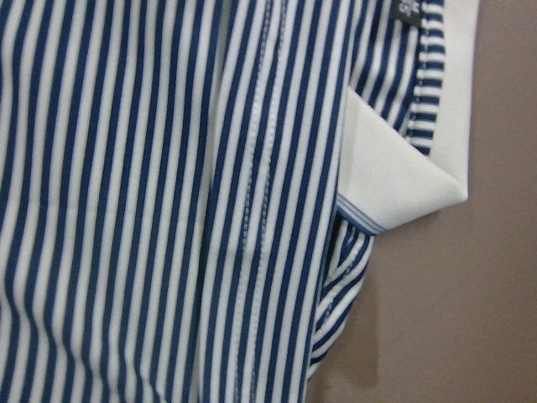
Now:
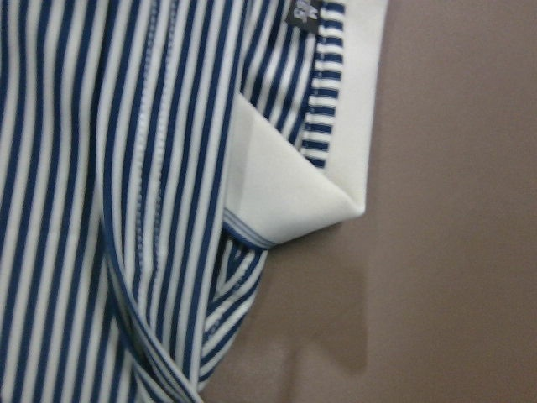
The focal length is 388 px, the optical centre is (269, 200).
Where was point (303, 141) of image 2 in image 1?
[407, 130]
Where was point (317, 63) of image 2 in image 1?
[421, 54]
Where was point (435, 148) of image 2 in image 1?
[528, 135]
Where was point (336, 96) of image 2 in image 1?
[439, 86]
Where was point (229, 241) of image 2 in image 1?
[343, 226]
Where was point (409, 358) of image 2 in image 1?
[508, 345]
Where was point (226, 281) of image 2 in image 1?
[338, 266]
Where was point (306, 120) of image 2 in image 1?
[411, 109]
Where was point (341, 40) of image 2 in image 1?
[442, 32]
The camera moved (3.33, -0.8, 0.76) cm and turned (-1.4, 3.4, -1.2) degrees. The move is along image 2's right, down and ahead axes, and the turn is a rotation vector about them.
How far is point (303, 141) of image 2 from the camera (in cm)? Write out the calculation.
In image 1: (407, 130)
Lens distortion: small
Without the rotation = (407, 130) rotated by (1.4, -3.4, 1.2) degrees = (384, 124)
Disparity in x = 384 - 303 = 81 px
Pixels from centre = 384 - 269 = 115 px
Depth = (focal length · move right - pixels from centre · move ahead) / disparity = (388 · 3.33 - 115 · 0.76) / 81 = (1292.04 - 87.4) / 81 = 1204.64 / 81 = 14.9 cm
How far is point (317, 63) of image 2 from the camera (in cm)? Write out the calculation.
In image 1: (421, 54)
Lens distortion: small
Without the rotation = (421, 54) rotated by (1.4, -3.4, 1.2) degrees = (399, 49)
Disparity in x = 399 - 317 = 82 px
Pixels from centre = 399 - 269 = 130 px
Depth = (focal length · move right - pixels from centre · move ahead) / disparity = (388 · 3.33 - 130 · 0.76) / 82 = (1292.04 - 98.8) / 82 = 1193.24 / 82 = 14.6 cm
